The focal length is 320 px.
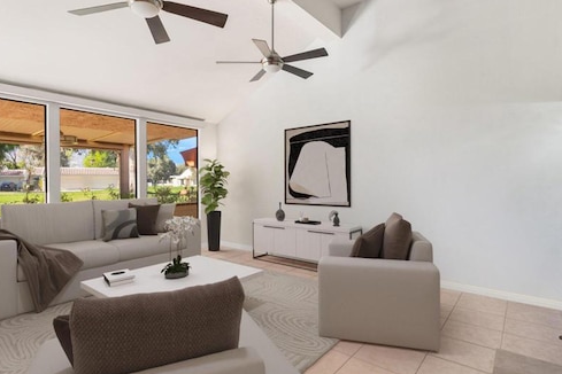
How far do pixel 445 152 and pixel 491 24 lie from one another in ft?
4.57

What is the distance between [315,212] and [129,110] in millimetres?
3359

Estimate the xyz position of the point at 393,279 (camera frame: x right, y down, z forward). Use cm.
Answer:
(81, 68, 246)

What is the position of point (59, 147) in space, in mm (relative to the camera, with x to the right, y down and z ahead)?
(-3096, -552, 4127)

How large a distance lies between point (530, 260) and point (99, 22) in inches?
199

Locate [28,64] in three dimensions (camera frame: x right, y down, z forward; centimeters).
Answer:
(-293, -142, 337)

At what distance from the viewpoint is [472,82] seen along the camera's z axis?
3.71 meters

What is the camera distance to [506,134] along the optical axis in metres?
3.56

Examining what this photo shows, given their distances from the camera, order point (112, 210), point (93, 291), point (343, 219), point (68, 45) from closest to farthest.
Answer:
point (93, 291) < point (68, 45) < point (112, 210) < point (343, 219)

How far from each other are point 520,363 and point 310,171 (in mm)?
3196

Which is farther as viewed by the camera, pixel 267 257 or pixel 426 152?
pixel 267 257

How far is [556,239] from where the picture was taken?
3.38 metres

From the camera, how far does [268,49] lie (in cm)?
348

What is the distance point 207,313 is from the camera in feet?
3.25

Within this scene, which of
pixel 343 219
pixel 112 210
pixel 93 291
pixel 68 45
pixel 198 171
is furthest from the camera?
pixel 198 171

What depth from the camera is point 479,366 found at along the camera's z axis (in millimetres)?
2322

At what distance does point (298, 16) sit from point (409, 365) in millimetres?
3786

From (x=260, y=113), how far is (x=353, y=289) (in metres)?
3.78

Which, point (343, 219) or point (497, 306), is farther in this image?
point (343, 219)

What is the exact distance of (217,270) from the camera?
3.04 meters

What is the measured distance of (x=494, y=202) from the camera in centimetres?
363

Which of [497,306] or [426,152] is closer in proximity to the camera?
[497,306]

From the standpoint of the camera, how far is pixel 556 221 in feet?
11.0
